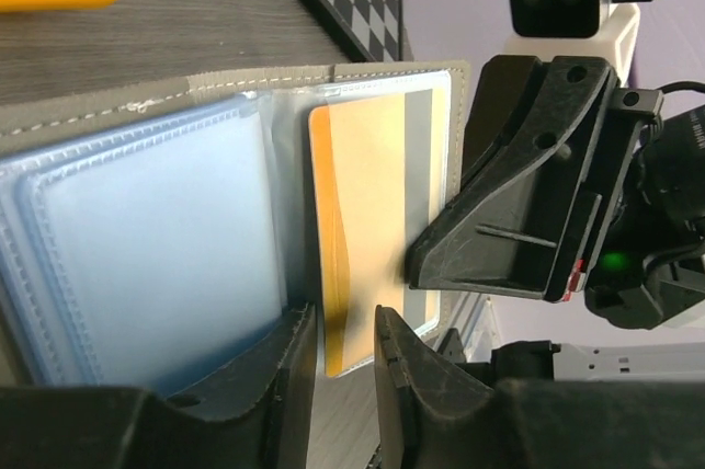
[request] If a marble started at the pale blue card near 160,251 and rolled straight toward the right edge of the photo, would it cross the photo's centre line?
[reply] yes
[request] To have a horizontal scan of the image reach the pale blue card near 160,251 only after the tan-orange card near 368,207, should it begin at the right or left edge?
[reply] right
